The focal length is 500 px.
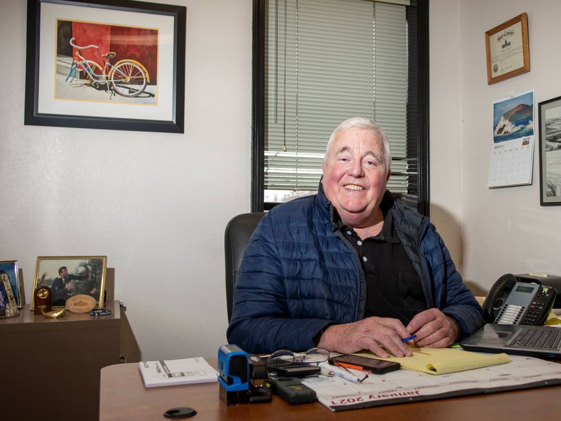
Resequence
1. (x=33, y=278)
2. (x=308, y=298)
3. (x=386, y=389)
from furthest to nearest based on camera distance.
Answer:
(x=33, y=278) → (x=308, y=298) → (x=386, y=389)

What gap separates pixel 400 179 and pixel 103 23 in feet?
5.63

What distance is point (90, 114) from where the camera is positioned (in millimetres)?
2284

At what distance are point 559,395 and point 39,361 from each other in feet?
5.48

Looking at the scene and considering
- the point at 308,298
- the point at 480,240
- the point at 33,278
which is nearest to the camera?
the point at 308,298

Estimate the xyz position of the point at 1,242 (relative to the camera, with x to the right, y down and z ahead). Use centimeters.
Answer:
(-119, 14, 218)

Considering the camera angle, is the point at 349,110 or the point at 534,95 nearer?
the point at 534,95

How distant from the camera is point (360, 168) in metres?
1.62

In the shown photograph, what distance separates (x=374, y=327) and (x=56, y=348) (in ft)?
4.16

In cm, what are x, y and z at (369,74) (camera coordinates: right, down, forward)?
(49, -75, 275)

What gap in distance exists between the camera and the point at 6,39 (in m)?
2.20

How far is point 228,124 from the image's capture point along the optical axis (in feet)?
8.08

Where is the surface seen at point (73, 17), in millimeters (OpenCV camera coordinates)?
(-927, -863, 2272)

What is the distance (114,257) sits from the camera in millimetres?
2296

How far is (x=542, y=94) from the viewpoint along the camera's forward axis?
223 cm

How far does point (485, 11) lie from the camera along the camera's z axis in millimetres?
2632

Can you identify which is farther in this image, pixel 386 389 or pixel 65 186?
pixel 65 186

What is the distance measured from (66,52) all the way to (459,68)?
2.05 m

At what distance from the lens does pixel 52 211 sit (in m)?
2.23

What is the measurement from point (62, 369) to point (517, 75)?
234 cm

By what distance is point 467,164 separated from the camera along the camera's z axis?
9.06ft

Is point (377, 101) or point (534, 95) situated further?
point (377, 101)

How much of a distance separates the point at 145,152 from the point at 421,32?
163 cm
